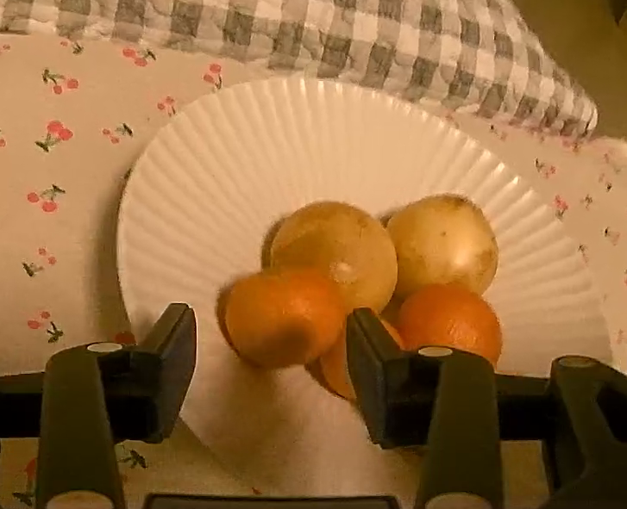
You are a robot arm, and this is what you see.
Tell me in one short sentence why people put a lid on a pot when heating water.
A lid keeps the heat in so the water boils sooner.
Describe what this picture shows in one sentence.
Dark gripper fingers are in front of a pale ribbed plate holding orange and yellowish round fruits, on a cloth with a cherry print and next to a checkered quilted fabric.
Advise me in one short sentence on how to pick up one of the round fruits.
Close the grip gently around its middle so the skin doesn't get bruised.
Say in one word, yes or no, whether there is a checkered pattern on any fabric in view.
Yes
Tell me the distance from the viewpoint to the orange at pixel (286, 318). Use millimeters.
210 mm.
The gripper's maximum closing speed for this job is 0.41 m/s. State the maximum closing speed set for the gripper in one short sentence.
The maximum closing speed is 0.41 m/s.
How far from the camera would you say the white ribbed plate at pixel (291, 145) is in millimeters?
283 mm.
